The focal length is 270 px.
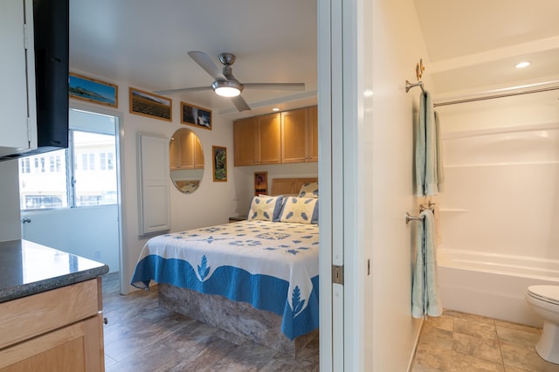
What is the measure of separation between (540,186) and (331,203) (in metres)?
3.08

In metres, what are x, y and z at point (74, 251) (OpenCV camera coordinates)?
(-2.74, 0.88, 3.62)

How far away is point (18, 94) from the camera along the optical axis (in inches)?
39.9

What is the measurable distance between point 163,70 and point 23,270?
239 centimetres

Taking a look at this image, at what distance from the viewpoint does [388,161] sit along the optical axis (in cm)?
125

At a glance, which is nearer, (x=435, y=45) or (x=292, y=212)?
(x=435, y=45)

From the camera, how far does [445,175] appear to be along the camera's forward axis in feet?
10.6

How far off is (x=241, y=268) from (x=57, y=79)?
1.57 metres

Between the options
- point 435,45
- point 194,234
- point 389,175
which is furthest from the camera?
point 194,234

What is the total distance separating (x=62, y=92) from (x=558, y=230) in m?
4.03

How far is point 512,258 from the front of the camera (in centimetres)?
287

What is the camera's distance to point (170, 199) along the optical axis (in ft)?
12.0

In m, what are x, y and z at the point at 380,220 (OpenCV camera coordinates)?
(0.42, 0.14, 1.12)

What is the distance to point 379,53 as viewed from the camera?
3.65ft

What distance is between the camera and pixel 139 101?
10.8 ft

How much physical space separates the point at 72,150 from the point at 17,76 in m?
3.35

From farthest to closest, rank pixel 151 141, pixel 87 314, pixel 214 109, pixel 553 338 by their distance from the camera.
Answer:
pixel 214 109 → pixel 151 141 → pixel 553 338 → pixel 87 314

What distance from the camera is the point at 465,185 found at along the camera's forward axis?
10.2ft

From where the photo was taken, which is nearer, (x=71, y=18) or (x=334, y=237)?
(x=334, y=237)

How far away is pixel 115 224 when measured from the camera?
405 centimetres

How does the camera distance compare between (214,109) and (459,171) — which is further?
(214,109)

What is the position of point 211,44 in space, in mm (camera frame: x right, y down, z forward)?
(-582, -1212, 2326)

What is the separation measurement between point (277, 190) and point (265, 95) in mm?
1553
